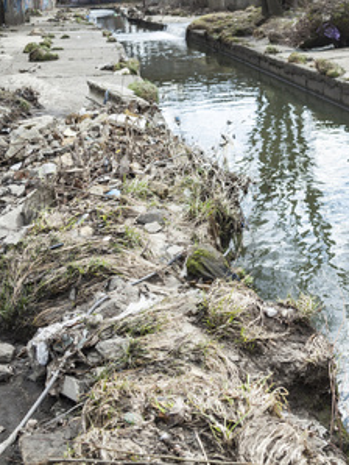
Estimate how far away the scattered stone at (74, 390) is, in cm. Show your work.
Opposite edges: (61, 382), (84, 393)
Physical size ≈ 10.6 cm
Size in the image = √((84 - 61)² + (393 - 382)²) = 25 px
Focal length ≈ 620 px
Depth = focal length · physical size / size in the image = 620 · 10.6 / 25 = 262.9 cm
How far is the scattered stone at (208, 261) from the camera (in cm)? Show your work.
Opposite edges: (187, 275), (236, 275)
Physical size ≈ 28.8 cm
Size in the image = 236 - 187 = 49 px
Depth = focal length · physical size / size in the image = 620 · 28.8 / 49 = 364.4 cm
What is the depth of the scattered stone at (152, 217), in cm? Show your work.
Opposite edges: (137, 217), (168, 216)
Physical size ≈ 21.2 cm
Size in the image = √((168 - 137)² + (217 - 216)²) = 31 px
Depth = focal length · physical size / size in the image = 620 · 21.2 / 31 = 424.0 cm
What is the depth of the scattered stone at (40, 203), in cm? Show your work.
Opposite edges: (22, 215), (54, 187)
Physical size ≈ 30.0 cm
Size in the image = √((54 - 22)² + (215 - 187)²) = 43 px
Depth = focal length · physical size / size in the image = 620 · 30.0 / 43 = 432.6 cm
